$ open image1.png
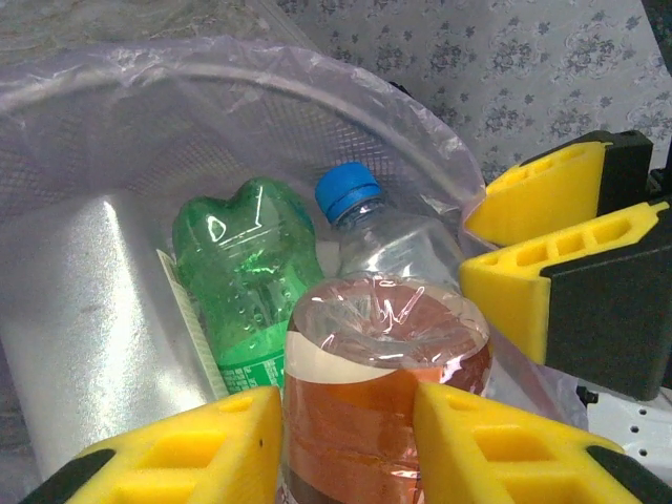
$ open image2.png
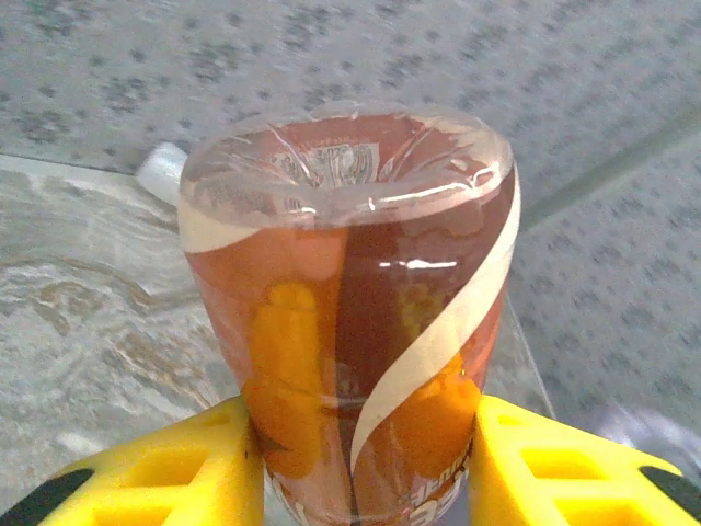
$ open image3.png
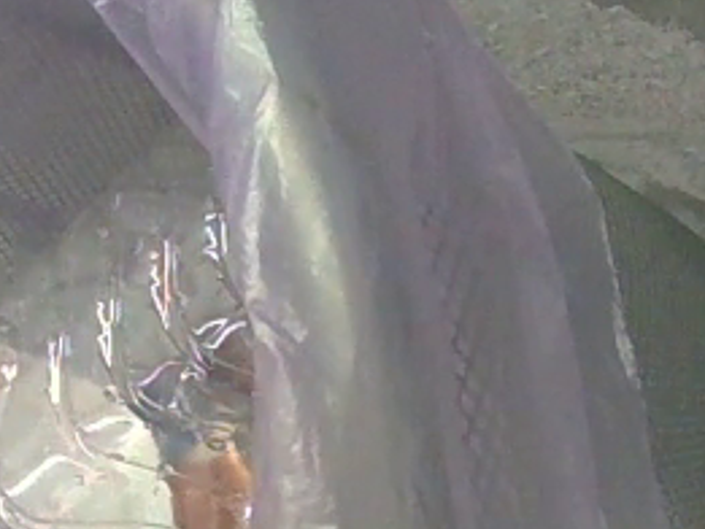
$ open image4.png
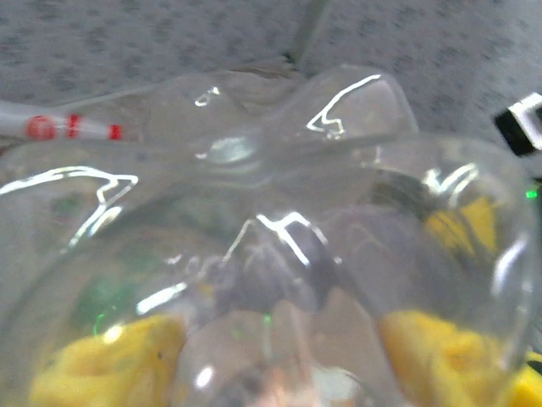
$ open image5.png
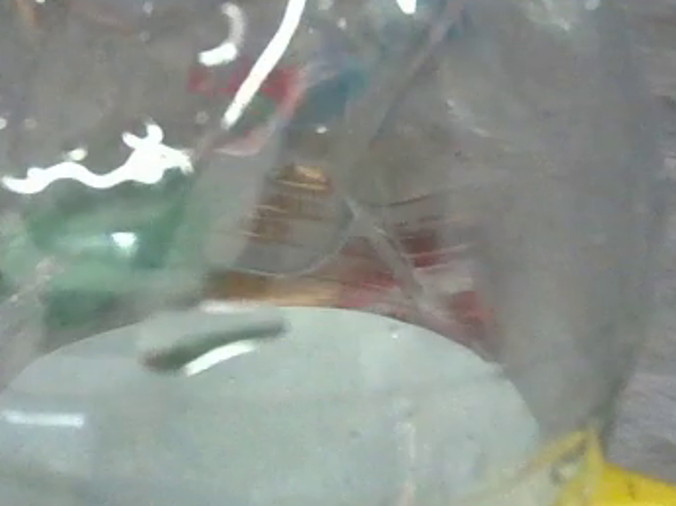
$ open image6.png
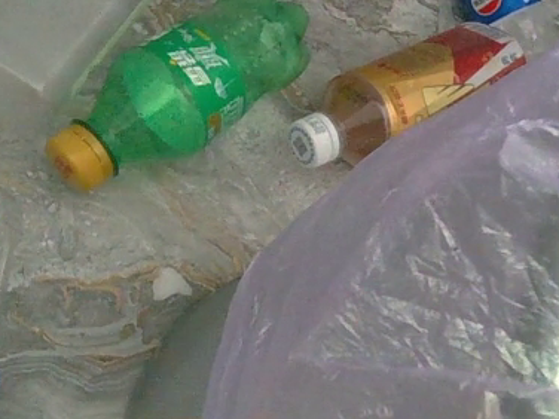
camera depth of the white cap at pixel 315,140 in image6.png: 34.0 centimeters
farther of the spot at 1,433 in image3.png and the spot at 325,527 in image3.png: The spot at 1,433 in image3.png
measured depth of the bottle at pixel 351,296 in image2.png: 5.9 centimeters
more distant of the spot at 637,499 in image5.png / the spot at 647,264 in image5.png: The spot at 647,264 in image5.png
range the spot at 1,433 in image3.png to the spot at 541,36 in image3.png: 26.4 centimeters
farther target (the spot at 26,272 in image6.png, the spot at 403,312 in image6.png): The spot at 26,272 in image6.png
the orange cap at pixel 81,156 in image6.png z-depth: 27.8 centimeters
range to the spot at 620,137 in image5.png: 42.0 centimeters
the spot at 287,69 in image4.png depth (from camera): 83.9 centimeters
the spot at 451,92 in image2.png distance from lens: 49.2 centimeters
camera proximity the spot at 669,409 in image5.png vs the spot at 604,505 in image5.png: The spot at 604,505 in image5.png
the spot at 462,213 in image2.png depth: 6.4 centimeters
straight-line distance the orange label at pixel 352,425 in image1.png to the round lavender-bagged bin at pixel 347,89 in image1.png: 13.1 centimeters
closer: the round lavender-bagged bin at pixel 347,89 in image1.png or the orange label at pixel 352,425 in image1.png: The orange label
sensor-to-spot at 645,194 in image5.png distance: 41.4 centimeters
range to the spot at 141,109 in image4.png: 61.1 centimeters
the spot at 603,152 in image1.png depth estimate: 16.6 centimeters
